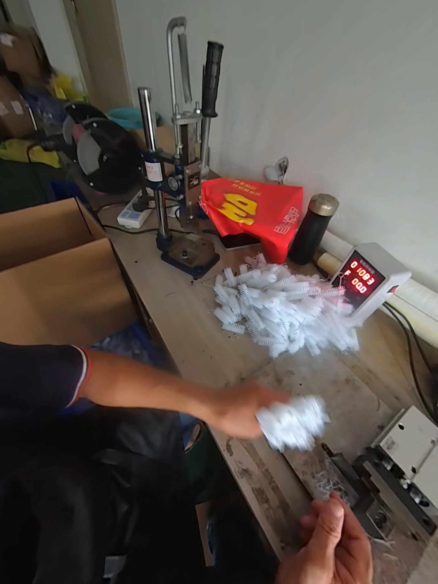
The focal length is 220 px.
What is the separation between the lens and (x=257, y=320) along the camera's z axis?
491mm

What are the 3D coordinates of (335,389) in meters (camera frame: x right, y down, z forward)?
(0.233, 0.195, 0.441)

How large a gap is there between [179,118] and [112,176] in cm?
56.1

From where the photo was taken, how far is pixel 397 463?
336 mm

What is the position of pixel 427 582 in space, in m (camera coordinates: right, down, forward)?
(0.276, 0.383, 0.291)

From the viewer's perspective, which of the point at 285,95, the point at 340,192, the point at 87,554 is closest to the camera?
the point at 87,554

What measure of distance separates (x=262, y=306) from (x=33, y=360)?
1.311 ft

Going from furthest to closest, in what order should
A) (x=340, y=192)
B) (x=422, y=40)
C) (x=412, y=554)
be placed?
(x=340, y=192), (x=422, y=40), (x=412, y=554)

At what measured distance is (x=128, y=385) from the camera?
355 millimetres

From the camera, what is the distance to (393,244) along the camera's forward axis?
59.1cm

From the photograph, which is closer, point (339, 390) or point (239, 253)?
point (339, 390)

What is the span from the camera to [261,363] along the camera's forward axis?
46.7 centimetres

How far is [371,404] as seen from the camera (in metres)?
0.427

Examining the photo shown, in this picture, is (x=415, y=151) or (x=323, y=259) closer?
(x=415, y=151)

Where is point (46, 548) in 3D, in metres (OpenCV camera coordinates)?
(-0.141, 0.210, 0.181)

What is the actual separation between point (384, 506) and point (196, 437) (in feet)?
2.495

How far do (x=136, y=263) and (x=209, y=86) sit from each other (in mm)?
453

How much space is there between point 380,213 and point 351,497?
0.633 meters

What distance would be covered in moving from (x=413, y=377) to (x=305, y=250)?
0.402 metres

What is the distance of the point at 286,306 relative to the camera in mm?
453

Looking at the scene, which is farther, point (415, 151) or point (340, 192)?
point (340, 192)

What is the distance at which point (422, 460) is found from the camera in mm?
340

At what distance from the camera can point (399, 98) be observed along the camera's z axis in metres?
0.513
